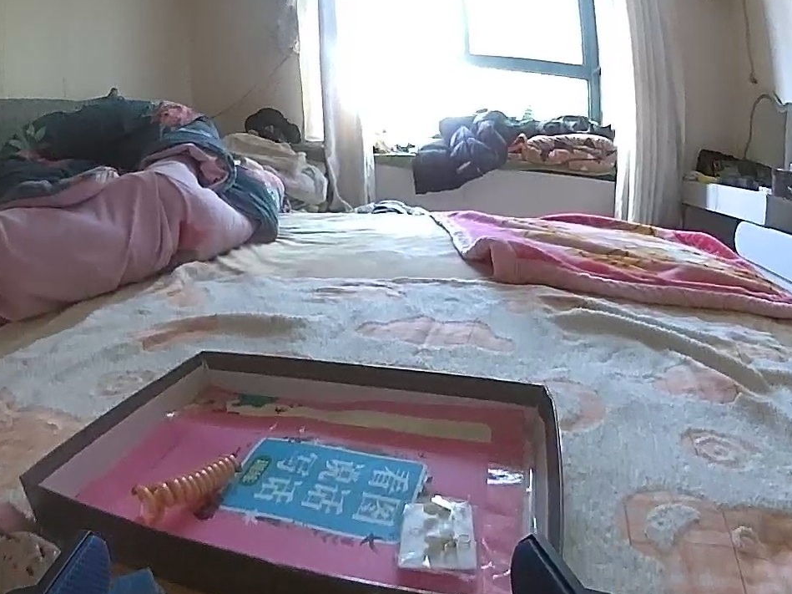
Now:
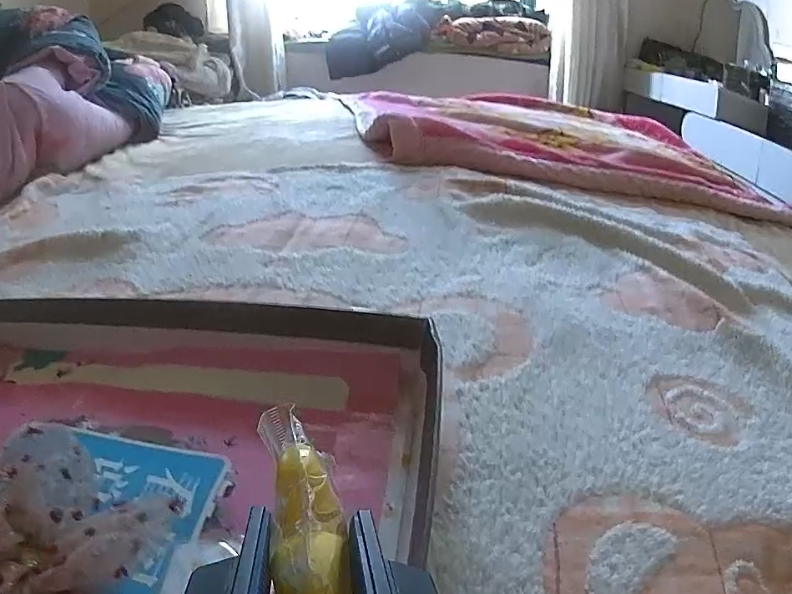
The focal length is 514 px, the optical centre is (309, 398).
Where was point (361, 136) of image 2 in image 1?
[462, 255]
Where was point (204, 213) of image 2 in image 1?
[350, 311]
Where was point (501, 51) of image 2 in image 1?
[571, 168]
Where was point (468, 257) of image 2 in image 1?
[558, 355]
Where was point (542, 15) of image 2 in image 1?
[609, 131]
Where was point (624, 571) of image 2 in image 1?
[667, 525]
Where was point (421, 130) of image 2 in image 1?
[515, 253]
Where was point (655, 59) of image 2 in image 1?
[711, 170]
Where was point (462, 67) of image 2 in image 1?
[537, 183]
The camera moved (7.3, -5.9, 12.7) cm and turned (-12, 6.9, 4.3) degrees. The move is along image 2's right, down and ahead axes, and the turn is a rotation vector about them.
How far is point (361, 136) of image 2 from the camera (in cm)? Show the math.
Match in image 1: (462, 255)
Lens distortion: too large to triangulate
Estimated depth ≈ 77.5 cm
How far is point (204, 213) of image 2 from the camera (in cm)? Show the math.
Match in image 1: (350, 311)
Lens distortion: too large to triangulate
Estimated depth ≈ 50.7 cm
